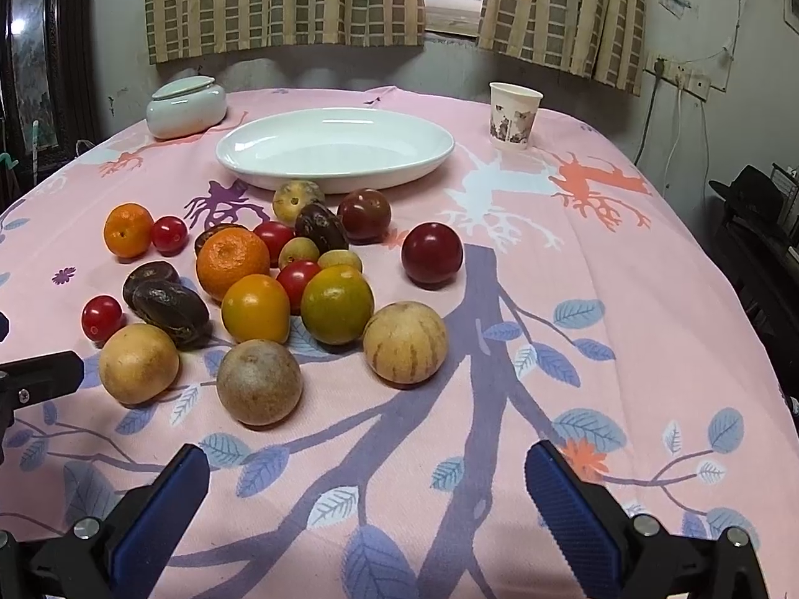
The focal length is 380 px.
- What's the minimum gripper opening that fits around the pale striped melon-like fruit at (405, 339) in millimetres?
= 41
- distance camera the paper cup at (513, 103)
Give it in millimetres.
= 393
